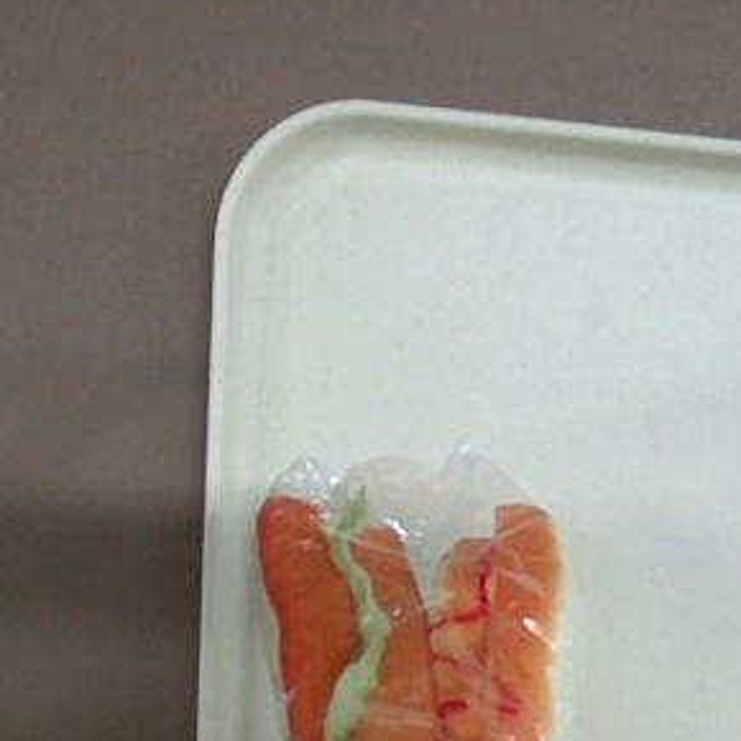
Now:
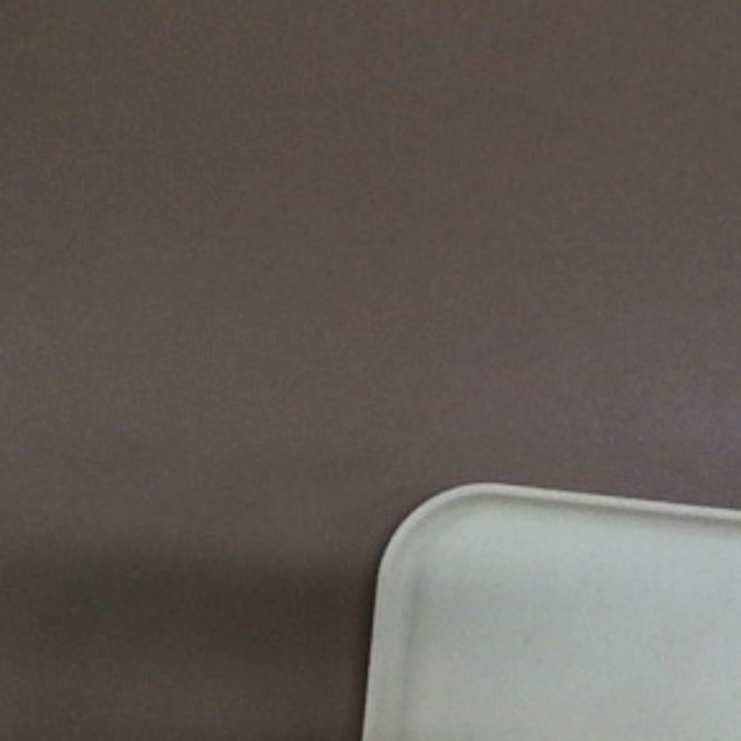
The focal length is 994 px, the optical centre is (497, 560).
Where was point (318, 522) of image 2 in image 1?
[128, 173]
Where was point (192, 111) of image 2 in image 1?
out of view
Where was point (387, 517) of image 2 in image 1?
[228, 161]
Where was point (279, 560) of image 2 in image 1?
[79, 228]
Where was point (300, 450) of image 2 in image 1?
[95, 72]
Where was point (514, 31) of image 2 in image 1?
out of view
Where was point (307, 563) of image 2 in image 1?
[118, 231]
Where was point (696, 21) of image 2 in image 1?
out of view
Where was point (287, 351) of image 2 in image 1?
out of view
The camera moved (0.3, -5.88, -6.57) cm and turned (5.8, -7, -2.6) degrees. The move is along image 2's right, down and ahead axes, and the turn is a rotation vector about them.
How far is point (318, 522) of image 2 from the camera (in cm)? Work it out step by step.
Match in image 1: (128, 173)
Lens distortion: small
Corrected for the turn = (128, 173) rotated by (-5.8, 7, 2.6) degrees = (285, 284)
Shift in y = 284 − 522 = -238 px
Pixels from centre = 284 − 560 = -276 px
Depth = (focal length × move down − pixels from centre × move ahead) / shift = (994 × (-5.88) − (-276) × (-6.57)) / (-238) = (-5844.72 − 1813.32) / (-238) = -7658.04 / (-238) = 32.2 cm
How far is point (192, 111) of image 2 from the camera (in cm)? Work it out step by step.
Match in image 1: out of view, so can't triangulate
Depth by eye ≈ 31.3 cm
